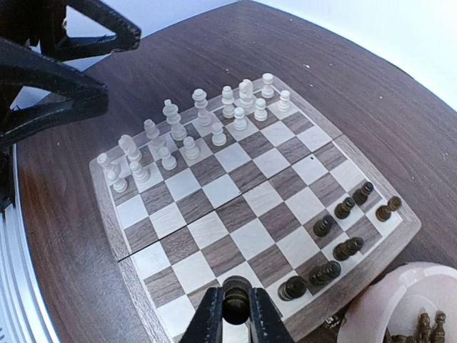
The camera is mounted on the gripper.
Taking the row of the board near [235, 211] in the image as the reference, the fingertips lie below it.
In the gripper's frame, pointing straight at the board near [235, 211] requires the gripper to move down.
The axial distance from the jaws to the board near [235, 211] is 13.2cm.
